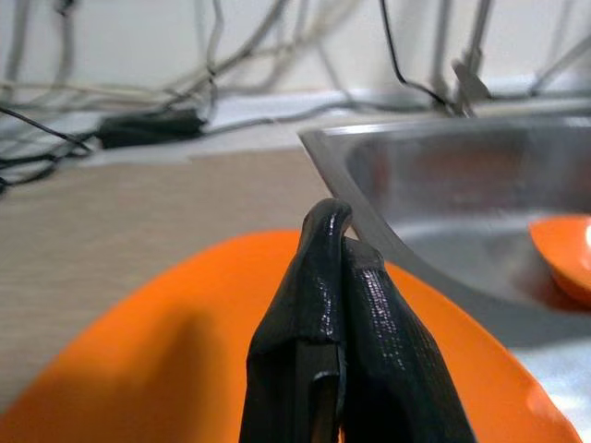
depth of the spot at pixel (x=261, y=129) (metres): 0.532
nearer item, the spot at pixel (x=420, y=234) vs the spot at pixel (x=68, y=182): spot at pixel (x=68, y=182)
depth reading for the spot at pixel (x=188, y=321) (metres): 0.204
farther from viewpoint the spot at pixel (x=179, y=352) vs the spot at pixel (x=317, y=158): spot at pixel (x=317, y=158)
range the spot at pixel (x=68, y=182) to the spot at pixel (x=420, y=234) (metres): 0.486
